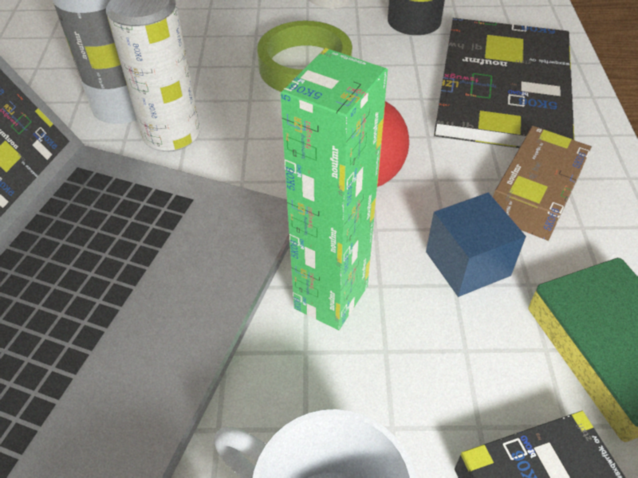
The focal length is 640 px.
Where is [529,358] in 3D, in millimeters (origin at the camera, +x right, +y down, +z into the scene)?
(146, 83, 440)

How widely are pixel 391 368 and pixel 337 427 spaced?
0.357 ft

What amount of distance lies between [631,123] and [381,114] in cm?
162.9

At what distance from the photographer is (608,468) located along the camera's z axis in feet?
1.188

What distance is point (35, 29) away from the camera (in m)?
0.703

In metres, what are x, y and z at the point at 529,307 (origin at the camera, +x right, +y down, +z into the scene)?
(0.152, 0.050, 0.462)

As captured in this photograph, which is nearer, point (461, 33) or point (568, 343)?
point (568, 343)

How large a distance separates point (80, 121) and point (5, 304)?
0.711ft

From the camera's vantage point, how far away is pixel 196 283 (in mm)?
468

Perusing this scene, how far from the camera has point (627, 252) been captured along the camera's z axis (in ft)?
1.639

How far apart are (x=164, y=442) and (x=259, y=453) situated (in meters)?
0.096

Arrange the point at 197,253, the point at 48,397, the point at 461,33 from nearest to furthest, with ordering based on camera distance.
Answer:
the point at 48,397, the point at 197,253, the point at 461,33

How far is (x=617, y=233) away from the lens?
0.512 metres

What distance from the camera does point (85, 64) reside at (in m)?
0.552

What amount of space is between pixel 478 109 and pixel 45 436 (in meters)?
0.441

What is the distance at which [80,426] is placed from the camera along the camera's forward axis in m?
0.398

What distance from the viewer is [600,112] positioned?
60.8 cm

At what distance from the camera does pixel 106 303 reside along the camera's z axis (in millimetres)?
457

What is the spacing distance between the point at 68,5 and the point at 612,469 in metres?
0.505

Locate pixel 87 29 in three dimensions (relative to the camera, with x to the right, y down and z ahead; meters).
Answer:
(-0.190, -0.172, 0.523)

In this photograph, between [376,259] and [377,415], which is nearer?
[377,415]

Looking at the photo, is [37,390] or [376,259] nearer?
[37,390]

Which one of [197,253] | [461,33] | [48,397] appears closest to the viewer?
[48,397]
